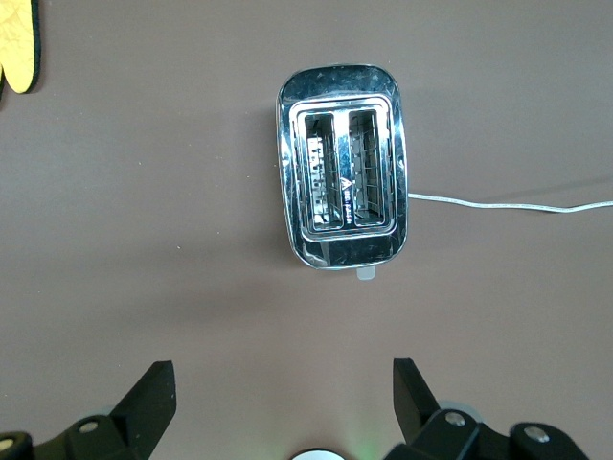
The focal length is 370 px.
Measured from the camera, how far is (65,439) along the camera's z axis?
3.96 inches

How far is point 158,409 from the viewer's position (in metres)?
0.134

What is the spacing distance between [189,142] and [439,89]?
0.424 meters

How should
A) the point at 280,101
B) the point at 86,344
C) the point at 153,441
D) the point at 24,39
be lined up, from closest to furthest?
the point at 153,441, the point at 280,101, the point at 24,39, the point at 86,344

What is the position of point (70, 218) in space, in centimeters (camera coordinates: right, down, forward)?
(-40.6, -2.3, 62.6)

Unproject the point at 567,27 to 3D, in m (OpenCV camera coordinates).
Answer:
(0.424, -0.335, 0.603)

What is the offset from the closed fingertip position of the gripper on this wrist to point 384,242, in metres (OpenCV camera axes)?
(0.106, -0.045, 0.300)

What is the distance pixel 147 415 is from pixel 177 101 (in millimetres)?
575

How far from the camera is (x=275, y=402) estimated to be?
2.264 feet

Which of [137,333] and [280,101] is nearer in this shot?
[280,101]

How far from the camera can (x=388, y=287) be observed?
2.173 ft

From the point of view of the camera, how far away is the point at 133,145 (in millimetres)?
612

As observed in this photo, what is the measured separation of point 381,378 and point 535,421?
0.321 m

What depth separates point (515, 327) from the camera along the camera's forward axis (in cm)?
68.1

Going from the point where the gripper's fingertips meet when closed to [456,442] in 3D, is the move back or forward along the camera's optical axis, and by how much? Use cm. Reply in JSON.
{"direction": "back", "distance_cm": 6.9}

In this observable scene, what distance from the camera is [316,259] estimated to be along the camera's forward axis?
46.6 cm

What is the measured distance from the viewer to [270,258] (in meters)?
0.647

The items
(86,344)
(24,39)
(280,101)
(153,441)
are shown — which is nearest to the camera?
(153,441)

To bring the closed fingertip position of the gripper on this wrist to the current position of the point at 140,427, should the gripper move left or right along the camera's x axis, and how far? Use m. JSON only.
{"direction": "left", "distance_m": 0.044}

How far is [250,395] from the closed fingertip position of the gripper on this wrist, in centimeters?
58.5

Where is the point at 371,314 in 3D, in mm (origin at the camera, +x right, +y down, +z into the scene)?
(113, 150, 669)

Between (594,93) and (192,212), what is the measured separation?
0.710 metres

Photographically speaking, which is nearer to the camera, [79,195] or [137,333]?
[79,195]

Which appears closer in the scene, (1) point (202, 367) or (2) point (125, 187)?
(2) point (125, 187)

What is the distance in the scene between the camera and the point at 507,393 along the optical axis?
702mm

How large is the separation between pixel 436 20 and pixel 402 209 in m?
0.353

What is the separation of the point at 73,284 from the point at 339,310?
0.471 metres
